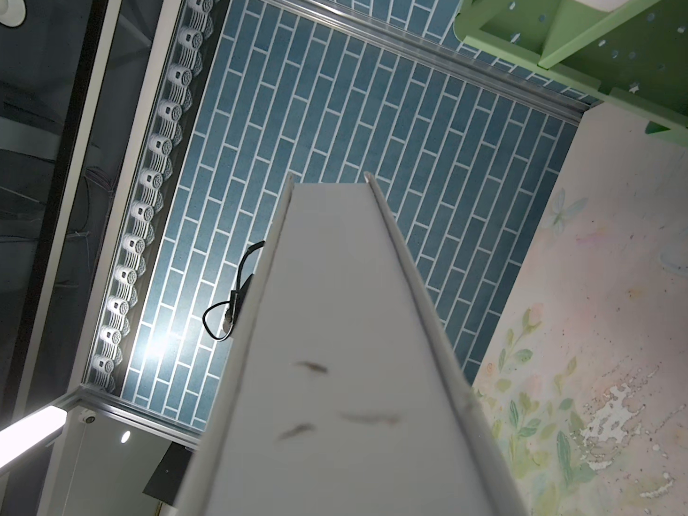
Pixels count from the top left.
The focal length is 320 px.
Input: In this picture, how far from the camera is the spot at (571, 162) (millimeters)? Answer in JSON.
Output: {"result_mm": 674}
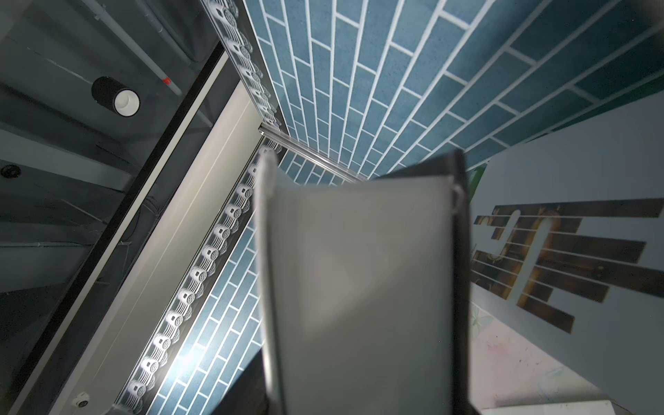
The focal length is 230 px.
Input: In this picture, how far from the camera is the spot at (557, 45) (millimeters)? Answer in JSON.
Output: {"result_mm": 235}
